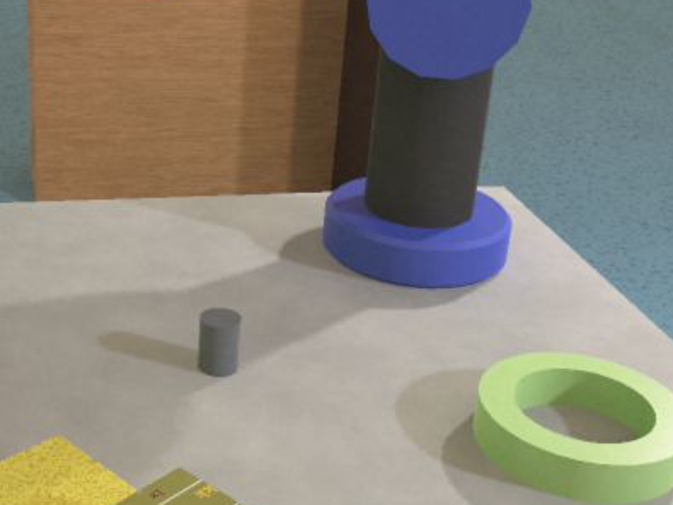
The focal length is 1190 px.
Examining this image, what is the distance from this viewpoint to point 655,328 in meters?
0.817

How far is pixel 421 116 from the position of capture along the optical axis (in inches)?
32.04

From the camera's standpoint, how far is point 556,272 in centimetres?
88.4

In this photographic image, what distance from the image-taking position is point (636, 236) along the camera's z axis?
2.592m

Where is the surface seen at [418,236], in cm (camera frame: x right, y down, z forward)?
(5.6, -1.1, 83.4)

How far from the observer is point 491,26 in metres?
0.769

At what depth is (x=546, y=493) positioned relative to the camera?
0.633 metres

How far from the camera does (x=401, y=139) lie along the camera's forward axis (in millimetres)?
826

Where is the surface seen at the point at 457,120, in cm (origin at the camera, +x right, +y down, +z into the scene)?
(8.2, -9.0, 81.8)

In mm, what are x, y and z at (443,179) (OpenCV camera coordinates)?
(74, -50, 834)

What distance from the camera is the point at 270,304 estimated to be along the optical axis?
796 millimetres

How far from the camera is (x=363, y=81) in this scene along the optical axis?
2.381 metres
